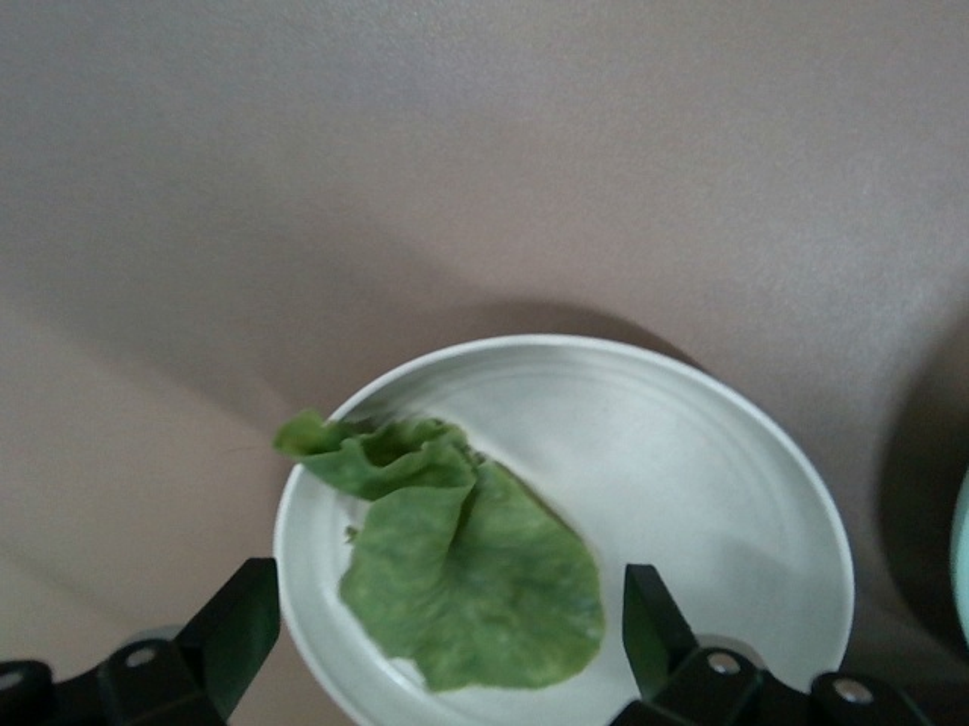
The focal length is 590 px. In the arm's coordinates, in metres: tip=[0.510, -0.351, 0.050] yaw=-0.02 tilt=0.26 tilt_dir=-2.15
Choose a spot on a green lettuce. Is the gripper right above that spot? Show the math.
Green lettuce: pixel (470, 561)
Where the gripper would land: (476, 510)
Error right in the image ~ -0.004 m
Error up in the image ~ -0.024 m
Image right, in the arm's axes = (cos(yaw), sin(yaw)) = (cos(-0.02), sin(-0.02)) = (1.000, -0.020)
Image up, in the arm's axes = (-sin(yaw), cos(yaw)) = (0.020, 1.000)
Move = error right * image right + error up * image up = -0.004 * (1.000, -0.020) + (-0.024) * (0.020, 1.000) = (-0.004, -0.024) m
Target = tip + move = (0.510, -0.351) + (-0.004, -0.024) = (0.506, -0.375) m
Distance to move = sqrt((-0.004)**2 + (-0.024)**2) = 0.024 m
Lined up (within 0.02 m)? 0.024 >= 0.02, so no
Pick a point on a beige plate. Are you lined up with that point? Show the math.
Beige plate: pixel (695, 499)
Where the gripper would land: (476, 510)
Error right in the image ~ 0.076 m
Error up in the image ~ 0.004 m
Image right, in the arm's axes = (cos(yaw), sin(yaw)) = (cos(-0.02), sin(-0.02)) = (1.000, -0.020)
Image up, in the arm's axes = (-sin(yaw), cos(yaw)) = (0.020, 1.000)
Move = error right * image right + error up * image up = 0.076 * (1.000, -0.020) + 0.004 * (0.020, 1.000) = (0.076, 0.002) m
Target = tip + move = (0.510, -0.351) + (0.076, 0.002) = (0.586, -0.349) m
Distance to move = sqrt(0.076**2 + 0.002**2) = 0.076 m
Lined up (within 0.02 m)? 0.076 >= 0.02, so no
